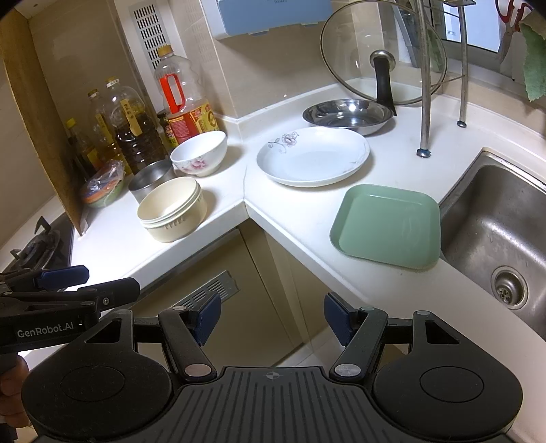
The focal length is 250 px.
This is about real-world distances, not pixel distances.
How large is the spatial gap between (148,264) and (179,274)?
0.265 ft

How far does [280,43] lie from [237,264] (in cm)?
54.1

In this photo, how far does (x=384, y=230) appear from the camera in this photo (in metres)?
0.30

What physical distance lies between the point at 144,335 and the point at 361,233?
28.1 centimetres

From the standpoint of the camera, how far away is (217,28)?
0.38 m

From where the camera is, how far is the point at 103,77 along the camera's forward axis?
52.7 cm

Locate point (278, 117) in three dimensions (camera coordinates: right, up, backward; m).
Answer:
(0.019, 0.304, -0.602)

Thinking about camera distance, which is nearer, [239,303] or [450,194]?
[450,194]

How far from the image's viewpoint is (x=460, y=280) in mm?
229

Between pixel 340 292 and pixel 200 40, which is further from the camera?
pixel 200 40

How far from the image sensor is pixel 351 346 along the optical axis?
0.222 ft

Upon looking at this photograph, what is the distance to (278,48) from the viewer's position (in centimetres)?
50.3

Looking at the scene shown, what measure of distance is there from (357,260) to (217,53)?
504mm

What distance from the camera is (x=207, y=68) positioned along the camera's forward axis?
52.3 cm

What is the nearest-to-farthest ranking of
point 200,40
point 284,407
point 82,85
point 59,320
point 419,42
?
point 284,407, point 59,320, point 419,42, point 200,40, point 82,85

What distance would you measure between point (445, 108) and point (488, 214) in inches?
11.93

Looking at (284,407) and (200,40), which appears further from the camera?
(200,40)

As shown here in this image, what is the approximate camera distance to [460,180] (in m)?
0.35

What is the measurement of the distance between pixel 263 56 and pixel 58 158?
580 mm

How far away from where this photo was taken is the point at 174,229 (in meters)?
0.37

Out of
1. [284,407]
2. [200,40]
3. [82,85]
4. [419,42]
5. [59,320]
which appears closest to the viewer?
[284,407]

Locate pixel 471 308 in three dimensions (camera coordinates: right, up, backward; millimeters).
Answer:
(214, -78, -203)

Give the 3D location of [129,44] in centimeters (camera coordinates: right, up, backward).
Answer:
(-38.8, 52.8, -47.3)
